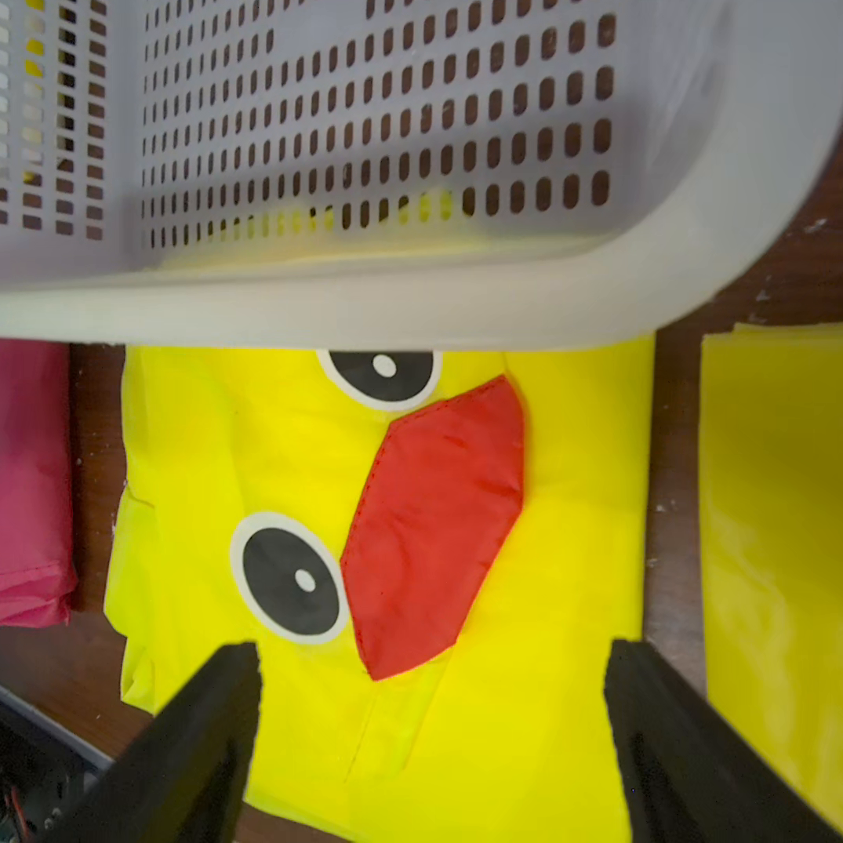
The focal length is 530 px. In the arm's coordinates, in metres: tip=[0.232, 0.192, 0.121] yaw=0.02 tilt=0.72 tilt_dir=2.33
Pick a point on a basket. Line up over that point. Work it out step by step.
Basket: at (347, 125)
Spot straight below the gripper: (567, 548)
Error right in the picture ≈ -0.092 m
Error up in the picture ≈ 0.158 m
Picture right, in the arm's axes = (cos(yaw), sin(yaw)) = (cos(0.02), sin(0.02)) = (1.000, 0.020)
Picture up, in the arm's axes = (-sin(yaw), cos(yaw)) = (-0.020, 1.000)
Move = error right * picture right + error up * picture up = -0.092 * (1.000, 0.020) + 0.158 * (-0.020, 1.000) = (-0.095, 0.156) m
Target = tip + move = (0.232, 0.192) + (-0.095, 0.156) = (0.137, 0.348) m
Distance to move = sqrt((-0.095)^2 + 0.156^2) = 0.183 m
Already lined up (within 0.02 m)? 0.183 >= 0.02, so no
